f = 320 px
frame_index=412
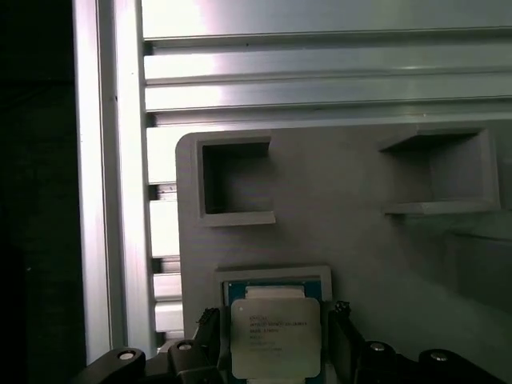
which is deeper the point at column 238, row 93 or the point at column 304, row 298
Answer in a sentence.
Of the point at column 238, row 93 and the point at column 304, row 298, the camera is farther from the point at column 238, row 93.
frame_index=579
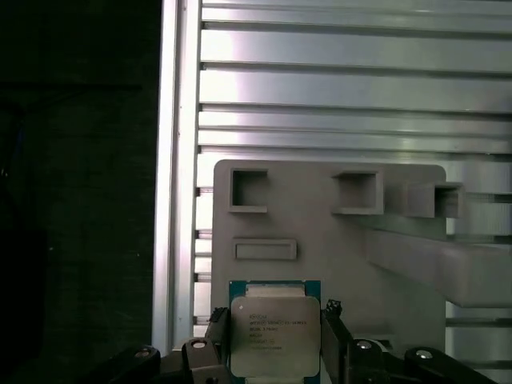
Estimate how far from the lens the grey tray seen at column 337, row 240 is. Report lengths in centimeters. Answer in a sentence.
From the viewpoint of this photo, the grey tray seen at column 337, row 240 is 29.1 centimetres away.
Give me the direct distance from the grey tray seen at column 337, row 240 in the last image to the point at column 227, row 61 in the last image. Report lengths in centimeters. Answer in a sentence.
distance from the grey tray seen at column 337, row 240 in the last image to the point at column 227, row 61 in the last image is roughly 19.6 centimetres
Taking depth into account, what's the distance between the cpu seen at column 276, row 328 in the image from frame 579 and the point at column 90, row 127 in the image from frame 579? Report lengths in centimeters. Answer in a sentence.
The real-world distance between the cpu seen at column 276, row 328 in the image from frame 579 and the point at column 90, row 127 in the image from frame 579 is approximately 118.7 centimetres.
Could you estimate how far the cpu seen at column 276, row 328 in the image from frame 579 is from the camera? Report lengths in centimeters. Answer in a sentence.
Seen from the camera, the cpu seen at column 276, row 328 in the image from frame 579 lies at a depth of 15.0 centimetres.
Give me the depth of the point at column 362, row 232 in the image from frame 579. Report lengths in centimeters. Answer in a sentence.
The distance between the camera and the point at column 362, row 232 in the image from frame 579 comes out to 29.1 centimetres.
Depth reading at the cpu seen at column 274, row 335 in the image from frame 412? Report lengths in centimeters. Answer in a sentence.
Relative to the camera, the cpu seen at column 274, row 335 in the image from frame 412 sits at a depth of 14.9 centimetres.
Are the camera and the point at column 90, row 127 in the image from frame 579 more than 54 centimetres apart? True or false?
true
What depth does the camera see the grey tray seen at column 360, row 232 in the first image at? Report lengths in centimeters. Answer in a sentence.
The distance from the camera to the grey tray seen at column 360, row 232 in the first image is 16.8 centimetres.
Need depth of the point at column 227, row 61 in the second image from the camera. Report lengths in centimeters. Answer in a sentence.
The z-distance from the camera to the point at column 227, row 61 in the second image is 30.0 centimetres.
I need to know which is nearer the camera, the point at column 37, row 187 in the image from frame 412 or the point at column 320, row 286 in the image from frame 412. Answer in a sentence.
For the point at column 37, row 187 in the image from frame 412 versus the point at column 320, row 286 in the image from frame 412, closer to the camera is the point at column 320, row 286 in the image from frame 412.
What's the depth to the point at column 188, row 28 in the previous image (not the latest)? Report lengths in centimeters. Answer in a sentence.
From the lens, the point at column 188, row 28 in the previous image (not the latest) is about 17.5 centimetres away.
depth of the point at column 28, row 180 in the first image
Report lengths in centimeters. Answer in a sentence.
The point at column 28, row 180 in the first image has a depth from the camera of 99.7 centimetres.
